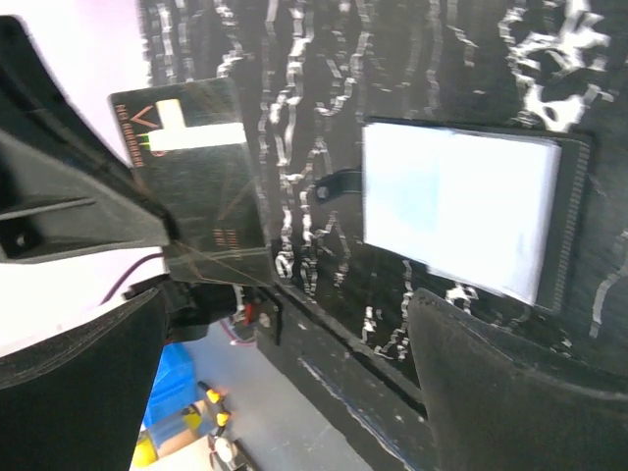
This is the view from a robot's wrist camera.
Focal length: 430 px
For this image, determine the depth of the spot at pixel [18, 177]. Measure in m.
Roughly 0.174 m
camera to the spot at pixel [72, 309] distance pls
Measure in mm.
Roughly 779 mm
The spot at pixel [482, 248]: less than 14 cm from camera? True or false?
False
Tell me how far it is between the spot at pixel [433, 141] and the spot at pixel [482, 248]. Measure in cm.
Roughly 7.5 cm
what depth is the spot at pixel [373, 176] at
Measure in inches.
Roughly 13.0 in
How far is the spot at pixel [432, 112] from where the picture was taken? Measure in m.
Roughly 0.283 m
